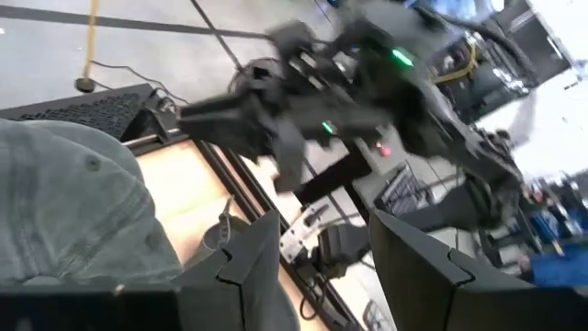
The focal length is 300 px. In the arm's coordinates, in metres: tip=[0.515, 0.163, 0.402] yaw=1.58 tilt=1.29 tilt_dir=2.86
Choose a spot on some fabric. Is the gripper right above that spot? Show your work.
Fabric: at (83, 233)
Spot straight below the gripper: below the picture
Error right in the picture ≈ -0.057 m
Error up in the picture ≈ 0.042 m
Picture right, in the arm's axes = (cos(yaw), sin(yaw)) = (cos(1.58), sin(1.58)) = (-0.009, 1.000)
Picture up, in the arm's axes = (-sin(yaw), cos(yaw)) = (-1.000, -0.009)
Move = error right · picture right + error up · picture up = -0.057 · (-0.009, 1.000) + 0.042 · (-1.000, -0.009) = (-0.041, -0.057) m
Goal = tip + move = (0.515, 0.163) + (-0.041, -0.057) = (0.474, 0.106) m
Distance to move = √((-0.041)² + (-0.057)²) = 0.070 m
Lined up (within 0.02 m)? 0.070 ≥ 0.02, so no
